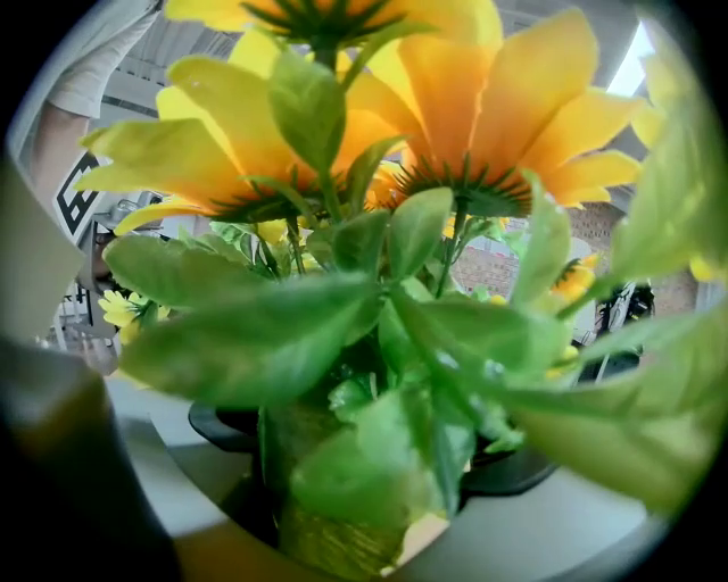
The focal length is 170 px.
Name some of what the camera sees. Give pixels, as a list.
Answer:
- green pot [341,547]

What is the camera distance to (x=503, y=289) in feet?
4.947

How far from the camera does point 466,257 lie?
1.650 metres
